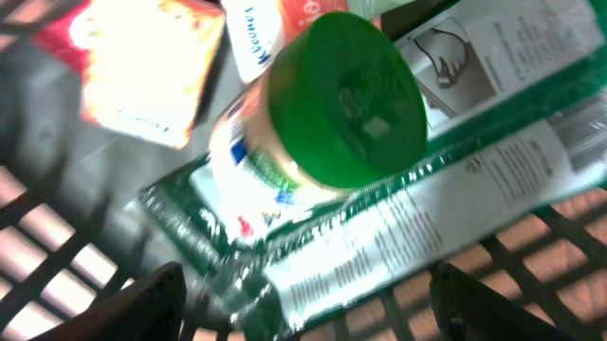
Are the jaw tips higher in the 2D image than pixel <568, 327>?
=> yes
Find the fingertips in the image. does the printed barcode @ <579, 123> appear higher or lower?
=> higher
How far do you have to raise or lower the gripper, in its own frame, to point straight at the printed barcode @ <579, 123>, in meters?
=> 0.022 up
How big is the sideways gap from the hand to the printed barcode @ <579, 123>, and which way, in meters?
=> 0.148 to the right
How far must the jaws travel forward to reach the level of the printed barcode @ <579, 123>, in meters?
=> 0.089
